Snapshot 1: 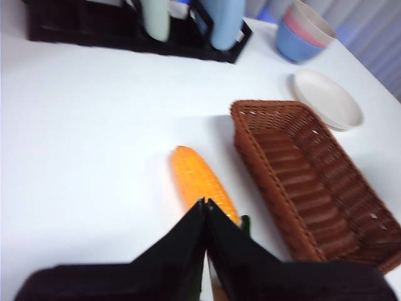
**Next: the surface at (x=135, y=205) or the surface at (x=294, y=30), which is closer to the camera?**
surface at (x=135, y=205)

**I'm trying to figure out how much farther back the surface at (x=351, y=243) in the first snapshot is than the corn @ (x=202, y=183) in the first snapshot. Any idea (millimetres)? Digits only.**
84

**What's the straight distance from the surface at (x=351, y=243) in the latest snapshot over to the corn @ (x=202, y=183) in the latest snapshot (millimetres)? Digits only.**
252

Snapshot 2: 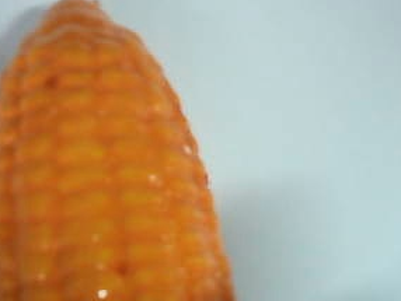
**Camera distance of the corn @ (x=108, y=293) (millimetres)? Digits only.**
94

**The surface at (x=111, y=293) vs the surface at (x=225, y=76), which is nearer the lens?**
surface at (x=111, y=293)

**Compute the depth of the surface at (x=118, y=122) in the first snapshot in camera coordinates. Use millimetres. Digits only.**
404

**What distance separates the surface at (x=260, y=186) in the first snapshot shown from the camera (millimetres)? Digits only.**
406

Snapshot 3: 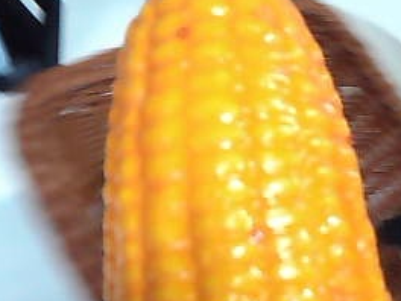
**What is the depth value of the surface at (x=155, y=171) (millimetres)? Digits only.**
104

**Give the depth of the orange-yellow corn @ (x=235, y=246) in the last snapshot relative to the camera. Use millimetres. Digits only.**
96

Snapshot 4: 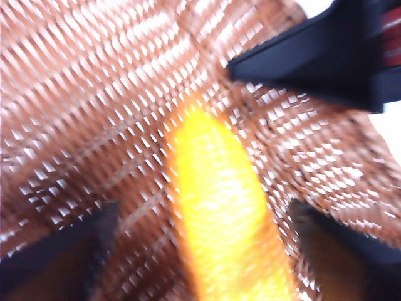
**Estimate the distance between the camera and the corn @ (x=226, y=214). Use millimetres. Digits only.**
99

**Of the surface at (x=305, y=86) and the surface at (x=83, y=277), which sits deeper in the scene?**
surface at (x=305, y=86)

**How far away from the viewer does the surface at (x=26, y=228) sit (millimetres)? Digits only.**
121

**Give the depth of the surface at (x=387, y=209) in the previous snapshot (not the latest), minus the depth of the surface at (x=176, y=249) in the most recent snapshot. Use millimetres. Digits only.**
299

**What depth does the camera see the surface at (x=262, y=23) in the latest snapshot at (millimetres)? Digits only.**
163

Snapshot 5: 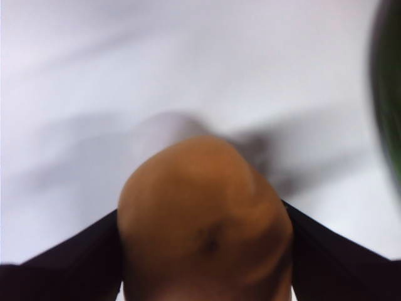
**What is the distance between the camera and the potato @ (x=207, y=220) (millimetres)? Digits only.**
83

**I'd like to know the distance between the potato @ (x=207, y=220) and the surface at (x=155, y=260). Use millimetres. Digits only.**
18

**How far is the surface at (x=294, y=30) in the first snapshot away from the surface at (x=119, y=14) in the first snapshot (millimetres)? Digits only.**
419

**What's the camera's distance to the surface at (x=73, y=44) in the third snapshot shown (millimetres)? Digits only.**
628

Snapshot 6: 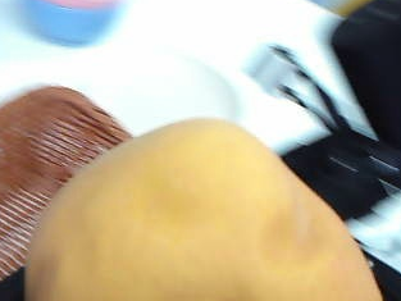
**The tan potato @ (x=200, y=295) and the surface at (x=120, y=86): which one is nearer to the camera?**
tan potato @ (x=200, y=295)

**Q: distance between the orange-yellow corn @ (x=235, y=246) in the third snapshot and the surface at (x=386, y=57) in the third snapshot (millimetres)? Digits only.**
631

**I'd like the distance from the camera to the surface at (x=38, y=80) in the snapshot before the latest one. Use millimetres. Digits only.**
144

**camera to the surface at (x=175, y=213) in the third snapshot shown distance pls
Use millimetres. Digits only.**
100

